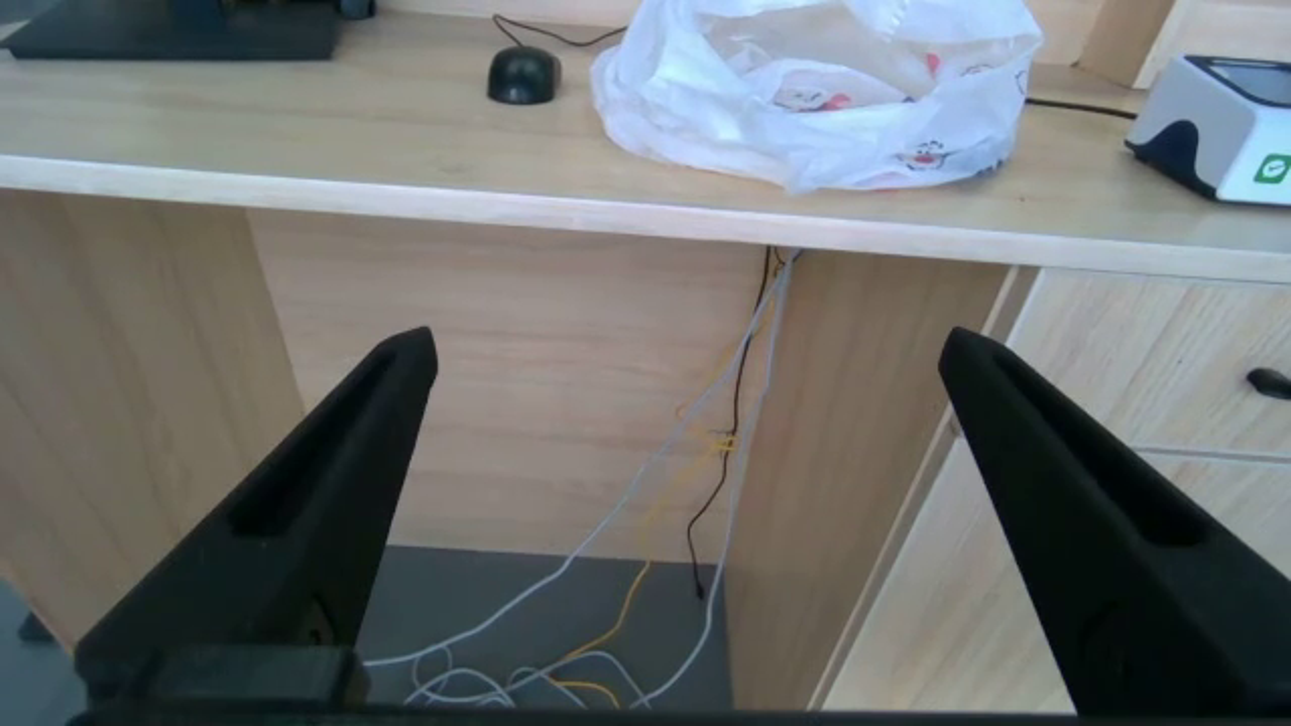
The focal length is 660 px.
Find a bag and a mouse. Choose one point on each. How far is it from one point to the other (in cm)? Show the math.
Bag: pixel (809, 93), depth: about 50.1 cm
Mouse: pixel (527, 67), depth: about 49.7 cm
Difference in the image plane: about 21.6 cm
Depth difference = 50.1 - 49.7 = 0.4 cm
Total distance = sqrt(difference in the image plane^2 + depth difference^2) = sqrt(21.6^2 + 0.4^2) = 21.6 cm
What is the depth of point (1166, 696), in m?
0.07
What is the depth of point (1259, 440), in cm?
46.8
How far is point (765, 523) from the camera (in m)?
0.94
